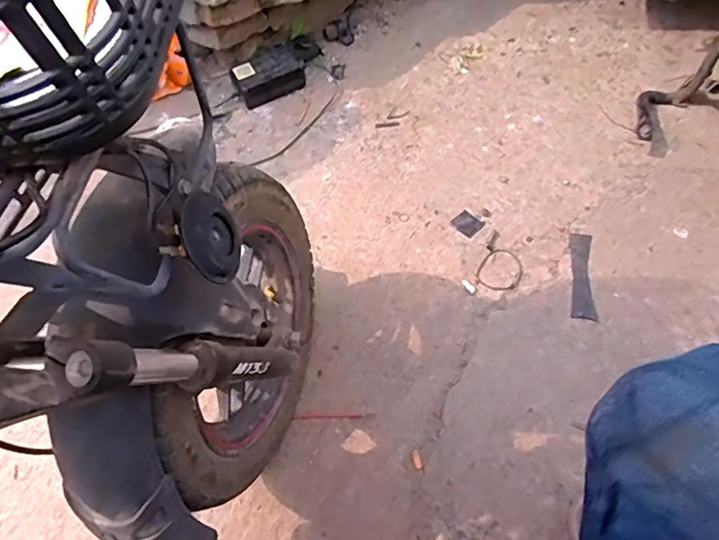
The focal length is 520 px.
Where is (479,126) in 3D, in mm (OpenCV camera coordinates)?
(245, -293, 1069)

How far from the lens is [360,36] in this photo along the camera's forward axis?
1237 millimetres

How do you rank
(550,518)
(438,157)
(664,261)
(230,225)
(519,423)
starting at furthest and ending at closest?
(438,157) → (664,261) → (519,423) → (550,518) → (230,225)

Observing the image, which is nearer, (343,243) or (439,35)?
(343,243)

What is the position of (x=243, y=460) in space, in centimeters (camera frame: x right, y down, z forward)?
(-13.5, 22.1, 60.8)

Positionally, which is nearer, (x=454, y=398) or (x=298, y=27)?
(x=454, y=398)

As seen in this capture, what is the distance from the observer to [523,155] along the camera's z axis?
1.007 meters

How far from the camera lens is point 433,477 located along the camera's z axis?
2.289 feet

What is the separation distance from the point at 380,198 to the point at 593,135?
0.453 meters

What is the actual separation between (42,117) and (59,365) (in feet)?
0.516

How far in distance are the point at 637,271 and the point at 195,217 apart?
738 mm

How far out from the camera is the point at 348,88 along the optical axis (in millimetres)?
1148

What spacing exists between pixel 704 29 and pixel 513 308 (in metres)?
0.915

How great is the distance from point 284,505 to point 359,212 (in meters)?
0.510

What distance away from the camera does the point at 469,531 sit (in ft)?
2.143

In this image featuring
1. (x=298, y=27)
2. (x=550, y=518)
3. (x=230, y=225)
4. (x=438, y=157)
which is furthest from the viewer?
(x=298, y=27)

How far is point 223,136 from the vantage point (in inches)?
42.95

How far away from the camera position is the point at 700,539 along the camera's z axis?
270mm

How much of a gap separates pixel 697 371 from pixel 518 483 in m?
0.425

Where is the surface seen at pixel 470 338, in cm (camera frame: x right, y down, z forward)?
(16.9, 10.5, 80.0)

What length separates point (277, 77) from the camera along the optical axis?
3.572 ft

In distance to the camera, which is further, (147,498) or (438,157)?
(438,157)

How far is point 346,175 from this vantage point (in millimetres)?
1016
